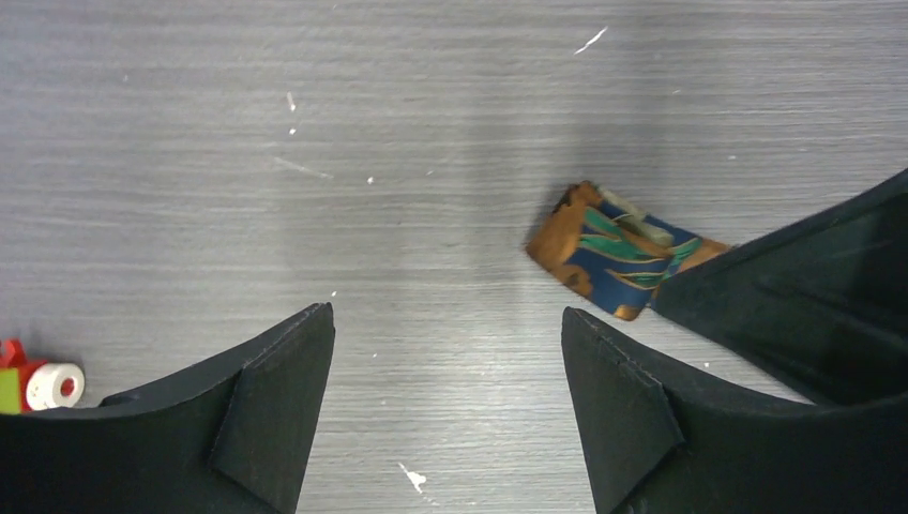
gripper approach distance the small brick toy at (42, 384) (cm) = 3.0
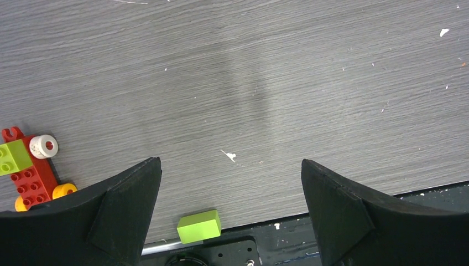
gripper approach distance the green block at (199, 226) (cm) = 1.9
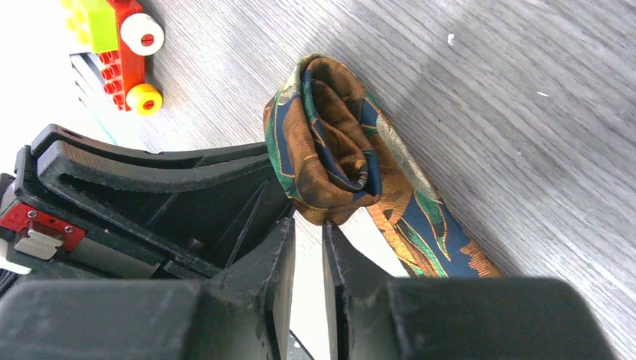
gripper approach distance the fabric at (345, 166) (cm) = 0.8
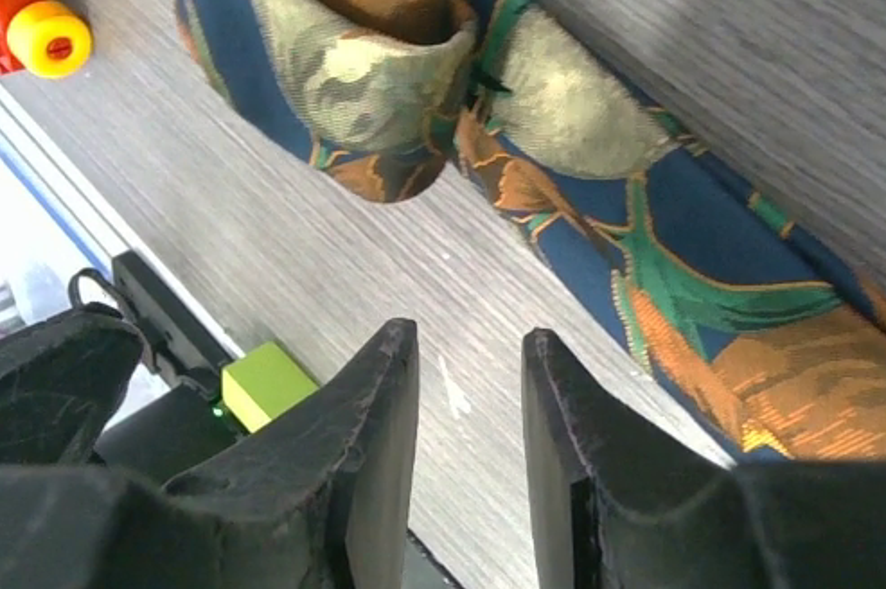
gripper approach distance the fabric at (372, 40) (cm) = 2.5
